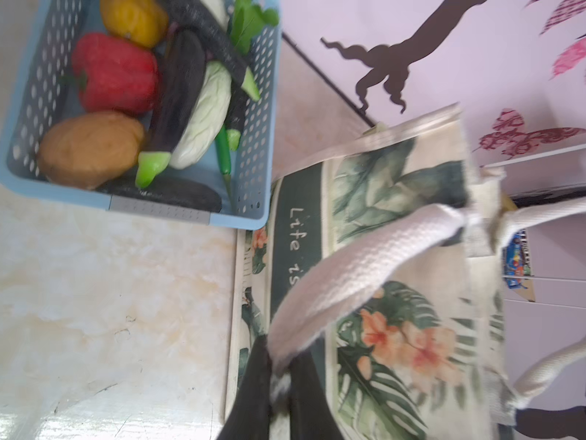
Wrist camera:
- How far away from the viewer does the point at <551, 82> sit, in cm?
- ~47.4 centimeters
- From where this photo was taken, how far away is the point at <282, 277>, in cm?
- ~24.1 centimeters
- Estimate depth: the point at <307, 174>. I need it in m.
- ~0.236 meters
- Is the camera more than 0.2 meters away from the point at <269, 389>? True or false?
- false
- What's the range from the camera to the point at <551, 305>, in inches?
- ~26.5 inches
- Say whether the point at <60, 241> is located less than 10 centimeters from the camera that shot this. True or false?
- false
